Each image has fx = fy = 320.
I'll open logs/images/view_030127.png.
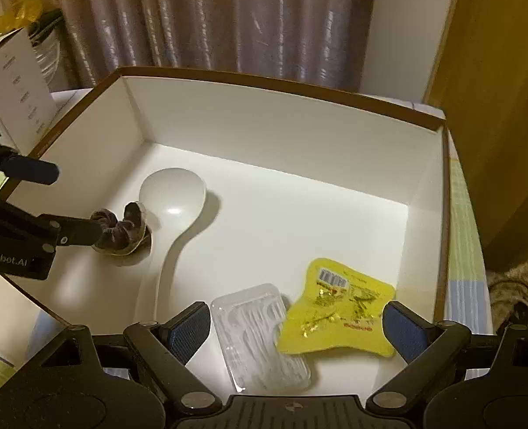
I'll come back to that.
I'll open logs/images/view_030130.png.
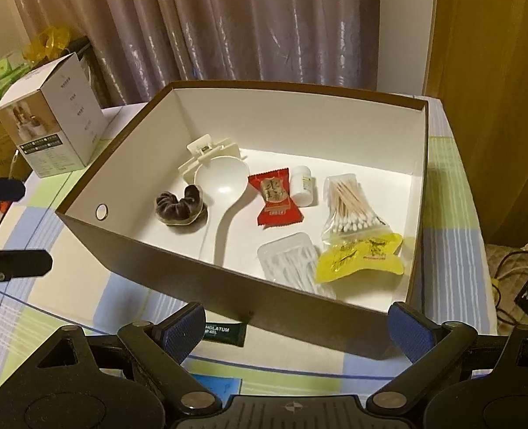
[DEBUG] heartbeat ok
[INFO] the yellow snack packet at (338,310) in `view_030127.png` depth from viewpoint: 229 mm
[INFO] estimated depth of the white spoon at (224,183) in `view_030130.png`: 410 mm
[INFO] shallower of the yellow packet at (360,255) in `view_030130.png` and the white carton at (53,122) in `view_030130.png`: the yellow packet
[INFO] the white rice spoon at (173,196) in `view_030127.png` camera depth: 316 mm
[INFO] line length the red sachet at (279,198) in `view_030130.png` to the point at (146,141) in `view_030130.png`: 196 mm
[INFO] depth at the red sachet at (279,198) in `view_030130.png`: 373 mm
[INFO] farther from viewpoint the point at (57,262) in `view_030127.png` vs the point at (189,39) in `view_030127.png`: the point at (189,39) in `view_030127.png`
